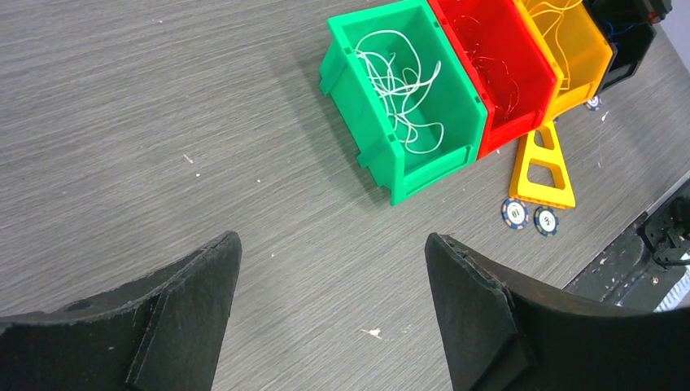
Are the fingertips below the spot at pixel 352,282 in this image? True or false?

False.

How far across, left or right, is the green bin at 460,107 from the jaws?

Right: 12.6 cm.

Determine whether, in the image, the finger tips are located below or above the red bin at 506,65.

Below.

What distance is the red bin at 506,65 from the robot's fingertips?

Approx. 39.7 cm.

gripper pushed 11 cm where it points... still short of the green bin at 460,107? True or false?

True.

